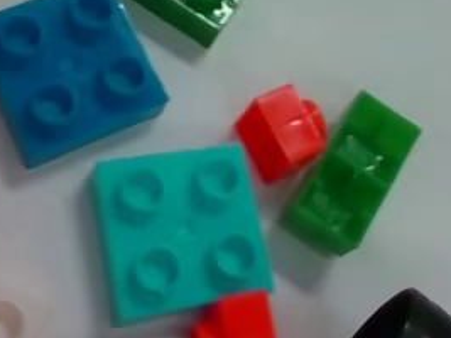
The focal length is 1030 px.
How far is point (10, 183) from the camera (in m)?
0.203
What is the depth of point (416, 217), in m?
0.223
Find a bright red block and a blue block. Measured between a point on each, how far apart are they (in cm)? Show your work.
Bright red block: pixel (282, 127), depth ≈ 20.8 cm
Blue block: pixel (70, 73), depth ≈ 20.5 cm
Offset in the image plane ≈ 4.4 cm
Depth offset = 20.8 − 20.5 = 0.3 cm
Distance = √(offset in the image plane² + depth offset²) = √(4.4² + 0.3²) = 4.4 cm
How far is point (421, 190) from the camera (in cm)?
22.6
